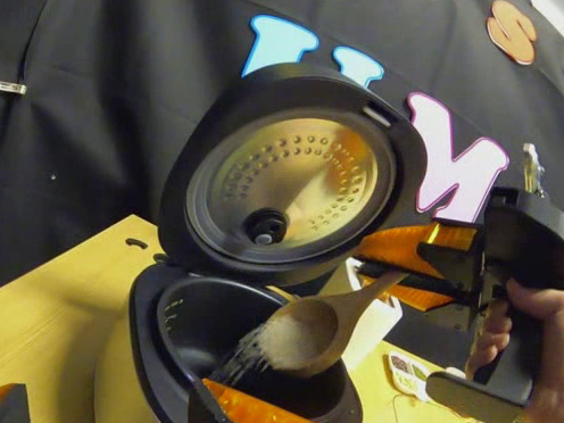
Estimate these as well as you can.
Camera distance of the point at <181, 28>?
76.6 cm.
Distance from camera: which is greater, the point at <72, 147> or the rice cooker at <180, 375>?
The point at <72, 147>.
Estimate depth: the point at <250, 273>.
39.6 cm.
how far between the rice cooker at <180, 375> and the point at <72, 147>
74.3 cm.
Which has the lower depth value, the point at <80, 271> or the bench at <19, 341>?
The bench at <19, 341>.
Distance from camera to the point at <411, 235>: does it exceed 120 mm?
Yes.
